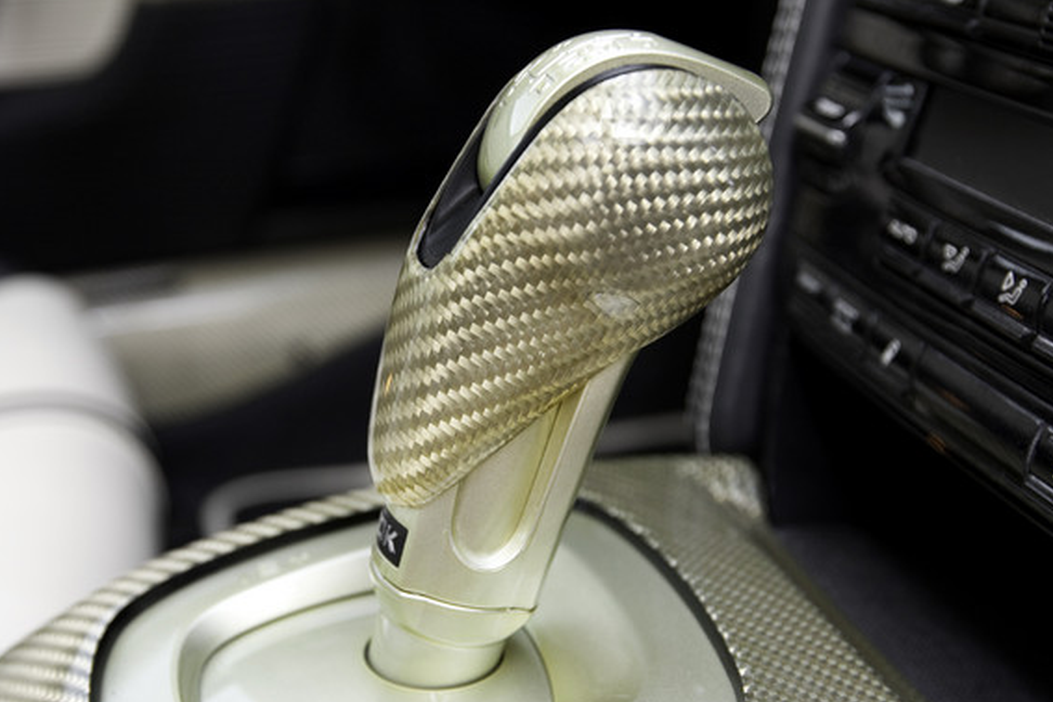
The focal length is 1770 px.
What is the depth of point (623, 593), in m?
0.404
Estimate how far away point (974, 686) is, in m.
0.420
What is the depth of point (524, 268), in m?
0.307
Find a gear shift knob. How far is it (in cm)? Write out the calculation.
Position in the image: (541, 322)
Edges: (381, 671), (667, 43)
Size in the image = √((667 − 381)² + (671 − 43)²) = 690 px
Actual size ≈ 12.3 cm
Depth = focal length × actual size ÷ size in the image = 1770 × 12.3 ÷ 690 = 31.6 cm
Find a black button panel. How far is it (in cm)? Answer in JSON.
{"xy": [1013, 435], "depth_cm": 37.4}
